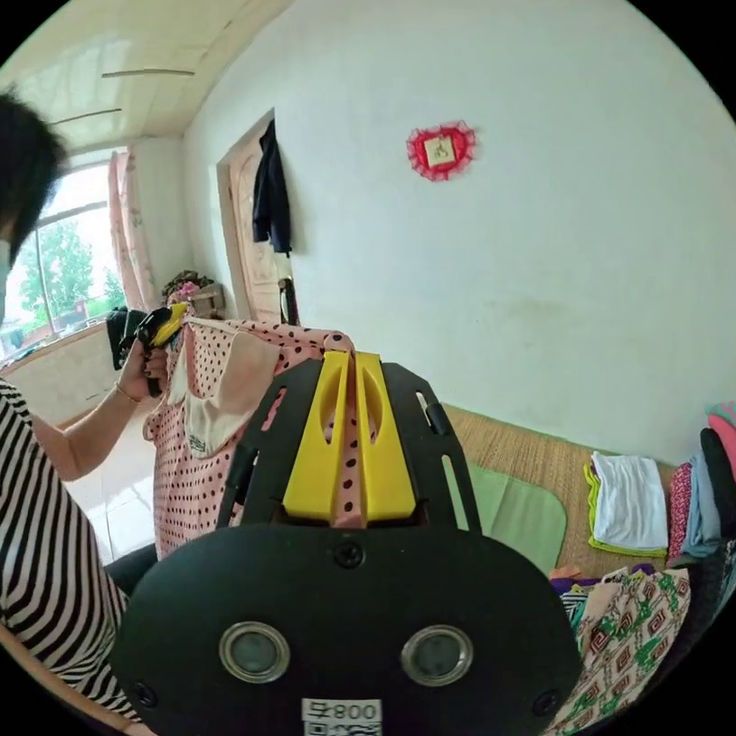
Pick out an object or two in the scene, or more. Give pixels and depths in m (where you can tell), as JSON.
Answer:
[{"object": "pink polka dot short sleeve", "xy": [202, 425]}, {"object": "dark coat", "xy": [269, 190], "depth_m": 1.158}, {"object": "straw-matted bed", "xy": [536, 457], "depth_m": 0.736}]

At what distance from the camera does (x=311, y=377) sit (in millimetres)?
98

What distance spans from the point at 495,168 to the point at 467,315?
21.11 inches

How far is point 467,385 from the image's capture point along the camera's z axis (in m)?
1.001

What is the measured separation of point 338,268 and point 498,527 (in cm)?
121.2

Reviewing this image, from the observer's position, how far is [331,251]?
1.171 m

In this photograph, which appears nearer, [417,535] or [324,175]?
[417,535]

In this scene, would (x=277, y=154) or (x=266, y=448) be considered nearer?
(x=266, y=448)

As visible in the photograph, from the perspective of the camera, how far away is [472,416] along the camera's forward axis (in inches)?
38.36

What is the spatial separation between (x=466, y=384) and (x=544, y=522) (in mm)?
601

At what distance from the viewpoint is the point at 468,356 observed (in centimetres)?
95.6

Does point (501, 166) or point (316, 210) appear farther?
point (316, 210)

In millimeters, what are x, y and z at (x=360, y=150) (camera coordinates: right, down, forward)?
(-11, -935, 853)

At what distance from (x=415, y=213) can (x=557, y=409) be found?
90.2 centimetres

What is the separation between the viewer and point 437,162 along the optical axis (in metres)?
0.725

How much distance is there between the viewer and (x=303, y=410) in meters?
0.084

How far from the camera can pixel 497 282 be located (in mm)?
788

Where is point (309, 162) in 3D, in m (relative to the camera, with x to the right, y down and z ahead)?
(-0.276, -1.050, 1.015)
